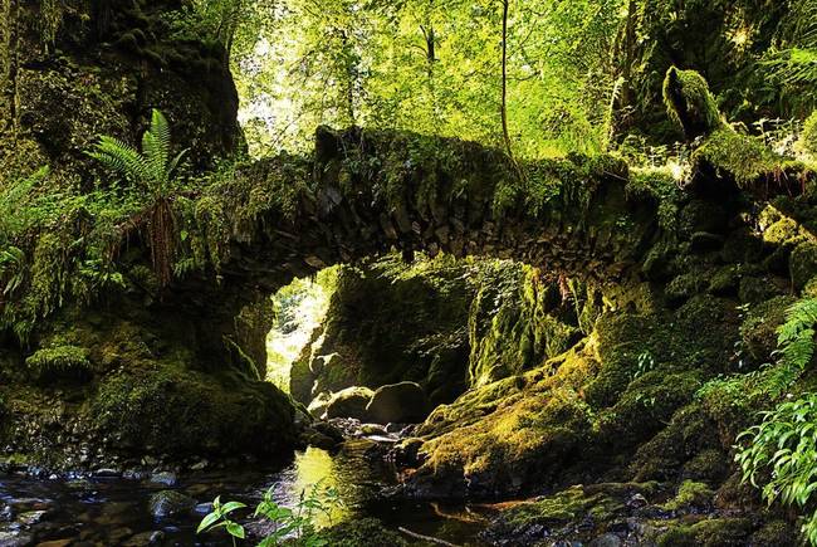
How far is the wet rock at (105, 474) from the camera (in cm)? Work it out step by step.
Edge pixels: (92, 473), (121, 473)
Actual size ≈ 32.3 cm
Size in the image = 121 - 92 = 29 px
Focal length ≈ 560 px
Depth = focal length · actual size / size in the image = 560 · 32.3 / 29 = 623.7 cm
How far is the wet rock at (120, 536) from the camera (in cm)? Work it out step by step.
Edge pixels: (108, 540), (132, 530)
Actual size ≈ 19.3 cm
Size in the image = √((132 - 108)² + (540 - 530)²) = 26 px
Depth = focal length · actual size / size in the image = 560 · 19.3 / 26 = 415.7 cm
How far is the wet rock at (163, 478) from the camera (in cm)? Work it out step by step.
Edge pixels: (150, 477), (177, 480)
Actual size ≈ 29.7 cm
Size in the image = √((177 - 150)² + (480 - 477)²) = 27 px
Depth = focal length · actual size / size in the image = 560 · 29.7 / 27 = 616.0 cm
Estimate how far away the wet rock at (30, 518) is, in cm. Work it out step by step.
Edge pixels: (17, 520), (47, 512)
Actual size ≈ 23.9 cm
Size in the image = √((47 - 17)² + (520 - 512)²) = 31 px
Depth = focal length · actual size / size in the image = 560 · 23.9 / 31 = 431.7 cm
